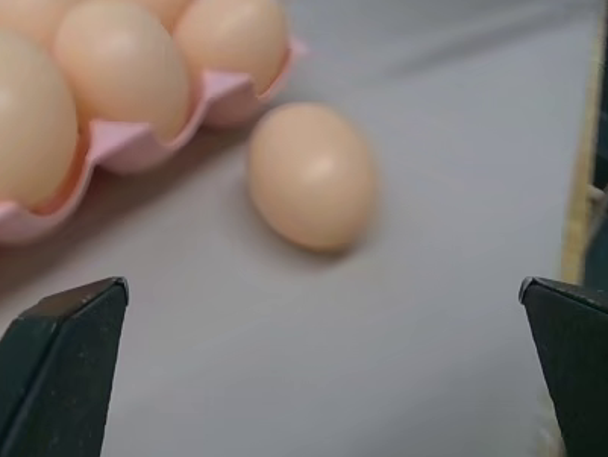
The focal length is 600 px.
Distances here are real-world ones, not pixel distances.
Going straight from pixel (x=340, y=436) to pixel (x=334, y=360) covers 0.02 metres.
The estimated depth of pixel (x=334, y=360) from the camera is 0.16 metres.
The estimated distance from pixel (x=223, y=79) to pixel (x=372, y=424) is 0.12 metres.
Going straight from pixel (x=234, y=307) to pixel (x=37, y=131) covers 0.07 metres.
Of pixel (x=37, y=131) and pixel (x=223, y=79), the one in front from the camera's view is pixel (x=37, y=131).
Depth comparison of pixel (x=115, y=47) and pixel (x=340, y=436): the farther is pixel (x=115, y=47).
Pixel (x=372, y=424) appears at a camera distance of 0.15 metres.
